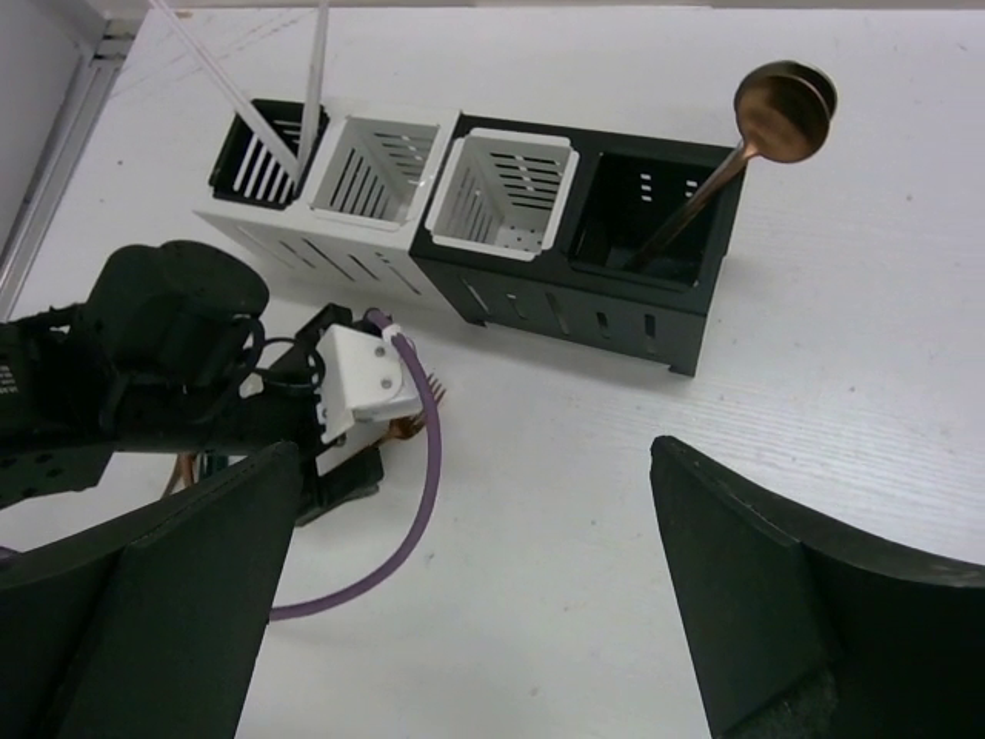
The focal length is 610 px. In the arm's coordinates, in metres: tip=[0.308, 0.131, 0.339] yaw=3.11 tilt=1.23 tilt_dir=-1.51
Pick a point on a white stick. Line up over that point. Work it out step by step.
White stick: pixel (257, 123)
Going straight down, the gripper lands at: (599, 541)
Gap right in the picture ≈ -0.224 m
Gap up in the picture ≈ 0.302 m
Picture right, in the arm's axes = (cos(yaw), sin(yaw)) = (cos(3.11), sin(3.11)) = (-1.000, 0.032)
Picture up, in the arm's axes = (-sin(yaw), cos(yaw)) = (-0.032, -1.000)
Move = gap right · picture right + gap up · picture up = -0.224 · (-1.000, 0.032) + 0.302 · (-0.032, -1.000) = (0.214, -0.309) m
Target = tip + move = (0.308, 0.131) + (0.214, -0.309) = (0.522, -0.178) m
Length of the move = √(0.214² + (-0.309)²) = 0.376 m
Lined up before moving (within 0.02 m)? 0.376 ≥ 0.02, so no
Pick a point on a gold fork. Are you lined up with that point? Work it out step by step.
Gold fork: pixel (402, 430)
Going straight down, the gripper lands at: (599, 541)
Gap right in the picture ≈ -0.152 m
Gap up in the picture ≈ 0.090 m
Picture right, in the arm's axes = (cos(yaw), sin(yaw)) = (cos(3.11), sin(3.11)) = (-1.000, 0.032)
Picture up, in the arm's axes = (-sin(yaw), cos(yaw)) = (-0.032, -1.000)
Move = gap right · picture right + gap up · picture up = -0.152 · (-1.000, 0.032) + 0.090 · (-0.032, -1.000) = (0.149, -0.095) m
Target = tip + move = (0.308, 0.131) + (0.149, -0.095) = (0.457, 0.036) m
Length of the move = √(0.149² + (-0.095)²) = 0.177 m
Lined up (within 0.02 m)? 0.177 ≥ 0.02, so no
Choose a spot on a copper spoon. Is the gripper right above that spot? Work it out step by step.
Copper spoon: pixel (785, 103)
Going straight down, the gripper lands at: (599, 541)
Gap right in the picture ≈ 0.121 m
Gap up in the picture ≈ 0.189 m
Picture right, in the arm's axes = (cos(yaw), sin(yaw)) = (cos(3.11), sin(3.11)) = (-1.000, 0.032)
Picture up, in the arm's axes = (-sin(yaw), cos(yaw)) = (-0.032, -1.000)
Move = gap right · picture right + gap up · picture up = 0.121 · (-1.000, 0.032) + 0.189 · (-0.032, -1.000) = (-0.127, -0.185) m
Target = tip + move = (0.308, 0.131) + (-0.127, -0.185) = (0.181, -0.054) m
Length of the move = √((-0.127)² + (-0.185)²) = 0.224 m
Lined up (within 0.02 m)? 0.224 ≥ 0.02, so no
